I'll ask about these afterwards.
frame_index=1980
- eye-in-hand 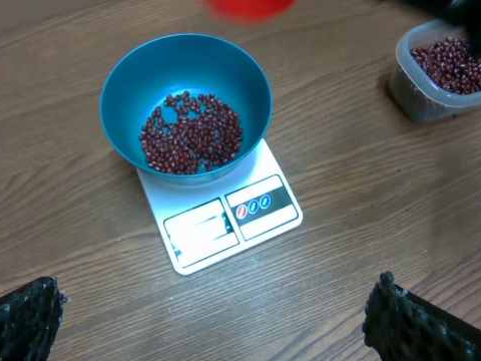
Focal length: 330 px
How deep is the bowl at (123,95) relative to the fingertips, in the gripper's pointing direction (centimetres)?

27.8 cm

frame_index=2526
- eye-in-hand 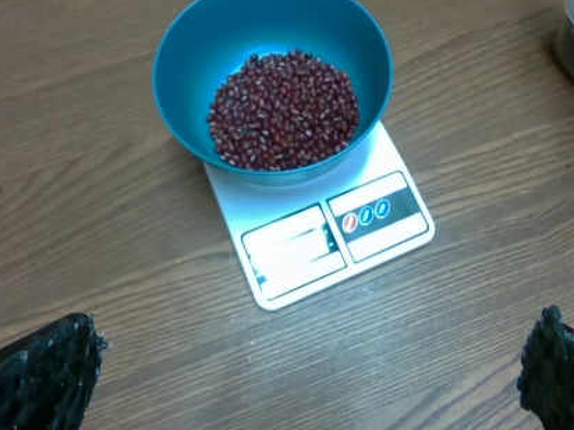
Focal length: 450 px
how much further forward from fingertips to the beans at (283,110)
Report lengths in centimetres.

28.1 cm

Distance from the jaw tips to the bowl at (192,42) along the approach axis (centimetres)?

28.7 cm

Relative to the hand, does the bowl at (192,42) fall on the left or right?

left

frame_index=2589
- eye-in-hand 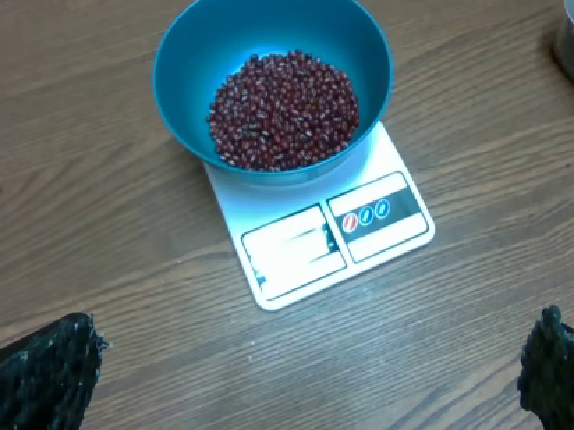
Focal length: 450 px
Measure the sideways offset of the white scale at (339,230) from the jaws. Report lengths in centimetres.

right: 1.5 cm

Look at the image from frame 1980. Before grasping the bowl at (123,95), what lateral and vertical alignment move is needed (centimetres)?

left: 10.2 cm; up: 0.2 cm

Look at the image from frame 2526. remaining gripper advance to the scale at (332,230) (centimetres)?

23.2 cm

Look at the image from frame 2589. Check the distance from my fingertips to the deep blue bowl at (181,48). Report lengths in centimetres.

29.5 cm

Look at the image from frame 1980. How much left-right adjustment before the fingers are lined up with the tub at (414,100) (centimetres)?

right: 23.9 cm

